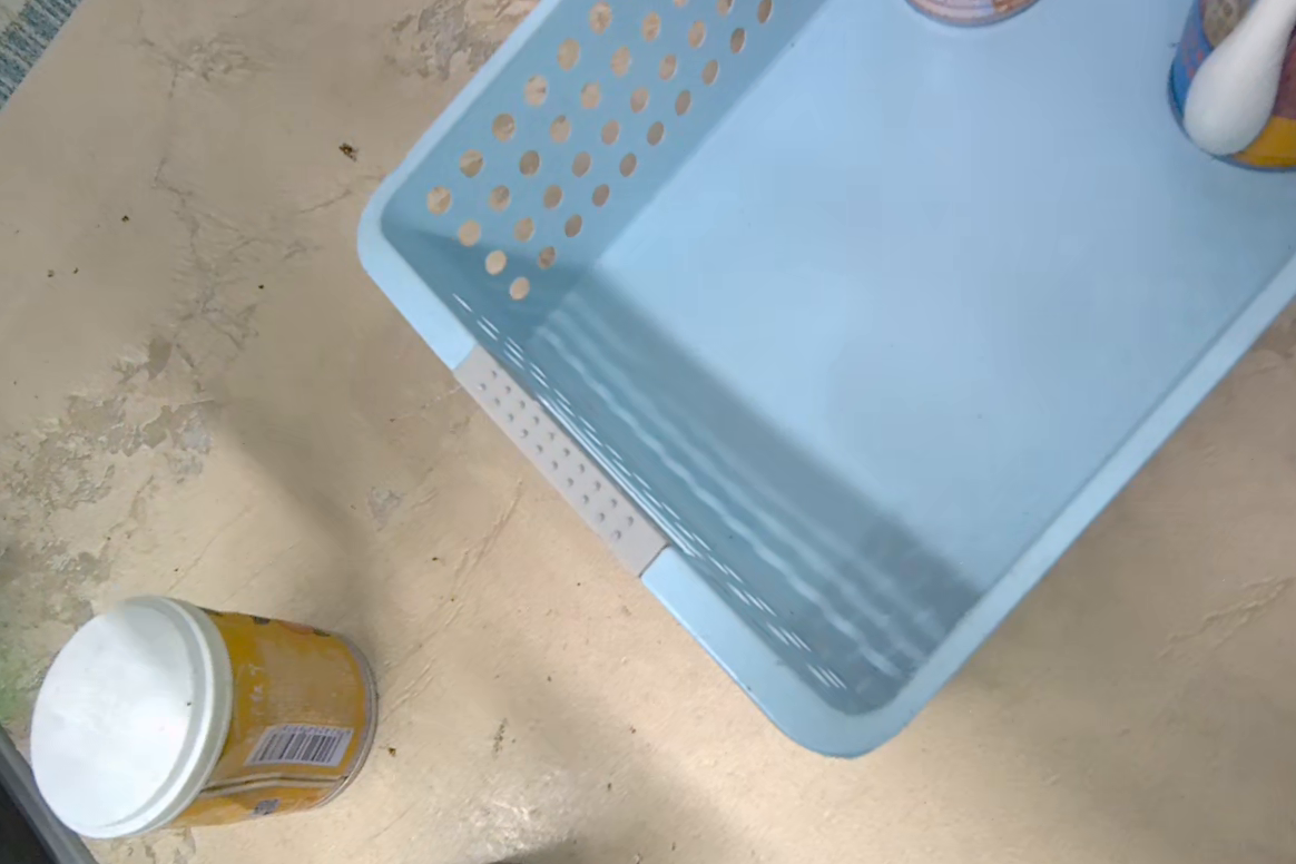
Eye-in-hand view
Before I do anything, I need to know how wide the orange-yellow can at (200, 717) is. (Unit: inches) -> Somewhere near 2.6 inches.
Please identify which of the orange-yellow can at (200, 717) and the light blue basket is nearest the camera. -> The orange-yellow can, by the look of it.
